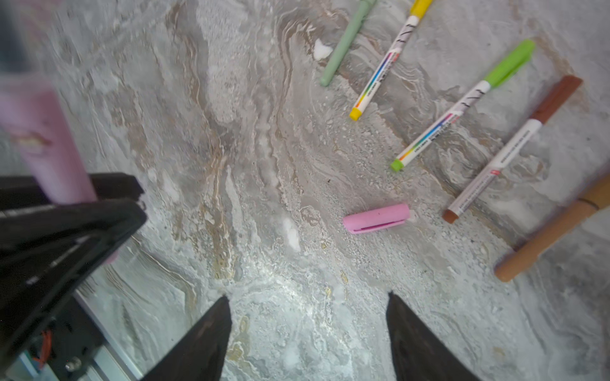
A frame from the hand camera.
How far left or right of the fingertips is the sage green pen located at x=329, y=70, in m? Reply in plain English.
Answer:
The horizontal offset in the image from the tool tip to the sage green pen located at x=329, y=70 is 0.025 metres to the right.
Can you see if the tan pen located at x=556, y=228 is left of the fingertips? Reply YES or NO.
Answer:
NO
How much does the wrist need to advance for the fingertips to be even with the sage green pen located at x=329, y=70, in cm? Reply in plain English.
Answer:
To be level with the sage green pen located at x=329, y=70, the gripper must still advance 17.2 centimetres.
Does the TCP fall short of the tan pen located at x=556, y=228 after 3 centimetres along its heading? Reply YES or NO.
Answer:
YES
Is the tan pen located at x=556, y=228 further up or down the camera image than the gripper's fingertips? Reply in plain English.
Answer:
In the camera image, the tan pen located at x=556, y=228 appears further up.
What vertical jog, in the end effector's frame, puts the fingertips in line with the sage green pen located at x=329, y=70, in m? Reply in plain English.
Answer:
The up/down move of the end effector in its own frame that lines it up with the sage green pen located at x=329, y=70 is 0.088 metres up.
